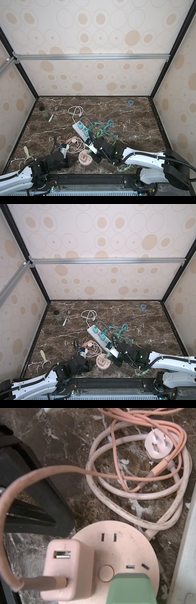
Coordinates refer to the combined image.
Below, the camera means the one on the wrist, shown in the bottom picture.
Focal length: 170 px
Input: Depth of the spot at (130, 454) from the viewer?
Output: It's about 23.4 cm away.
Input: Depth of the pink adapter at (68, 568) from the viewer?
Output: It's about 12.0 cm away.
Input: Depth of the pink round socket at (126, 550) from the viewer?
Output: It's about 15.9 cm away.
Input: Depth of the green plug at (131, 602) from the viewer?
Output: It's about 7.2 cm away.
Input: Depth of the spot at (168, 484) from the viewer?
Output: It's about 20.4 cm away.
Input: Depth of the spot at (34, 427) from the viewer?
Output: It's about 29.4 cm away.
